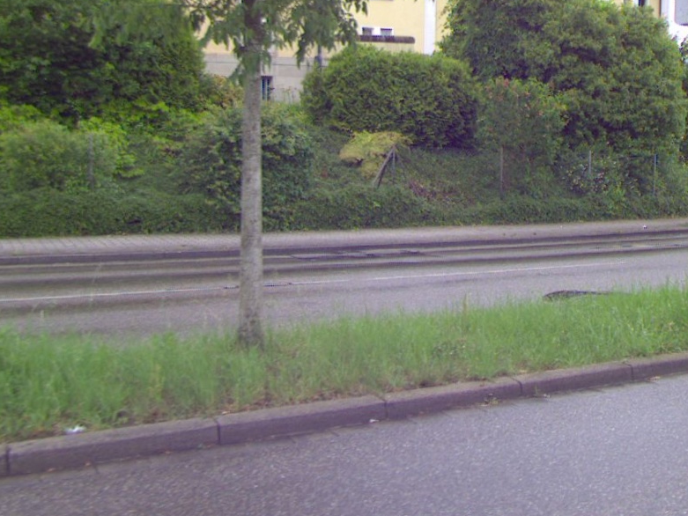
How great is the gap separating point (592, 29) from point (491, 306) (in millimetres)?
16723

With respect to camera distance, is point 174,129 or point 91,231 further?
point 174,129

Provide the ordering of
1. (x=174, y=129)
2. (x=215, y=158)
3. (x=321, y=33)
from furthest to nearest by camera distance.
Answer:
(x=174, y=129)
(x=215, y=158)
(x=321, y=33)

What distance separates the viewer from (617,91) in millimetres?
21954

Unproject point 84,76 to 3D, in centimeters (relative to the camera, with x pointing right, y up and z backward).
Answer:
(-506, 346, -1758)

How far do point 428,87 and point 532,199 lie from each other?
360 centimetres

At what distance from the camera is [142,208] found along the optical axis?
15620 mm

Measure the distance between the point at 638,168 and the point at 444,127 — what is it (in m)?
5.71

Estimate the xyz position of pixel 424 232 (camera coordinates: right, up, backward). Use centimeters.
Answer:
(153, 48, -1622)

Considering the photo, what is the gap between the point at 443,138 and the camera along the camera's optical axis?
71.2 feet

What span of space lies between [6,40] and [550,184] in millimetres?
12595

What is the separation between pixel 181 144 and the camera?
16454 mm

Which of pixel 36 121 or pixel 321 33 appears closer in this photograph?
pixel 321 33

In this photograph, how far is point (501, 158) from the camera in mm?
19644

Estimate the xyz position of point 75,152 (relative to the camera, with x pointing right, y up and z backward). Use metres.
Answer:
(-4.60, 1.79, -15.66)

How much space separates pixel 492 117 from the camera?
2069 cm

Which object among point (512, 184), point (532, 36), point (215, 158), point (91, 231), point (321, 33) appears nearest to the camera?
point (321, 33)

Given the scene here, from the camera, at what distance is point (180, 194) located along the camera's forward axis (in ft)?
52.4

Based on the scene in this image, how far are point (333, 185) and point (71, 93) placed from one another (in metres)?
5.40

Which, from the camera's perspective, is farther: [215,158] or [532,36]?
[532,36]

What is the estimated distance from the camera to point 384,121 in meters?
20.5

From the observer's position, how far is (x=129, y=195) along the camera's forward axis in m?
15.6

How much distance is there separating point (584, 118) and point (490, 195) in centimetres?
430
